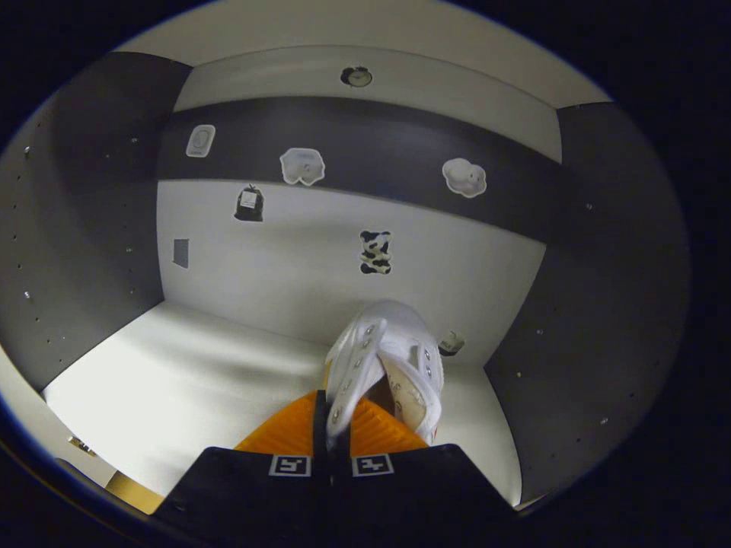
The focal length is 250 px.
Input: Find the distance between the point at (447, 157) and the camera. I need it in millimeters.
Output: About 203 mm.
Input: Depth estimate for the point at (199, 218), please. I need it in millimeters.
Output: Maybe 229 mm.
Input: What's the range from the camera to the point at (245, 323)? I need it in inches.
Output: Maybe 11.1 in.
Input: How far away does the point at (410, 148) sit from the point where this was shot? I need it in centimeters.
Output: 20.2 cm, roughly.
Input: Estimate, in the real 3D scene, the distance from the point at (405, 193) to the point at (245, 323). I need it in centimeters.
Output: Roughly 26.0 cm.
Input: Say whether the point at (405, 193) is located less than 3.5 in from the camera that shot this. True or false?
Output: False
